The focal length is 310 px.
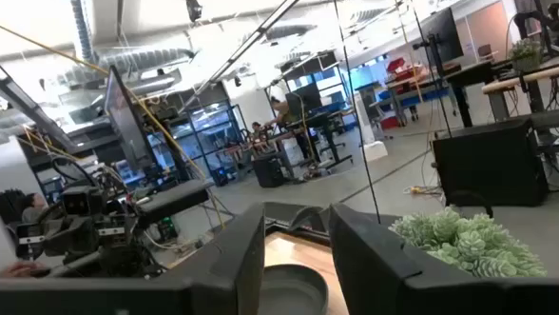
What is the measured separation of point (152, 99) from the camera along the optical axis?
17.542 feet

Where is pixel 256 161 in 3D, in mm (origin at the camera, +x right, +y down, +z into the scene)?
(-402, 66, 5288)

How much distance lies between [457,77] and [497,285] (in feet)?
10.37

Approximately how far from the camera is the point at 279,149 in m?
5.24

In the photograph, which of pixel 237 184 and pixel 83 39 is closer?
pixel 83 39

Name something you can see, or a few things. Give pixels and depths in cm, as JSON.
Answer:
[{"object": "plate", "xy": [288, 291], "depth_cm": 53.3}]

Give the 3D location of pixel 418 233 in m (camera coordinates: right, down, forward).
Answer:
(0.148, 0.081, 0.329)

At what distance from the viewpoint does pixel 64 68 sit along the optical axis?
3917 millimetres

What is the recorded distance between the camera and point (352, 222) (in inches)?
3.52

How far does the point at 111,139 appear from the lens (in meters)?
4.97

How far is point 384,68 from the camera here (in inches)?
220.26

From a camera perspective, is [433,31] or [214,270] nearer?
[214,270]

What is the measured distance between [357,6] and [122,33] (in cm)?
369.9

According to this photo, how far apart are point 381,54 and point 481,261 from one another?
19.264 ft

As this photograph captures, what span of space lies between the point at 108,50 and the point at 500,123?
169.60 inches

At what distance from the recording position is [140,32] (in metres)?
4.00

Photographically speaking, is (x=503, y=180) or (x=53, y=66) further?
(x=53, y=66)

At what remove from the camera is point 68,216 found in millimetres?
544
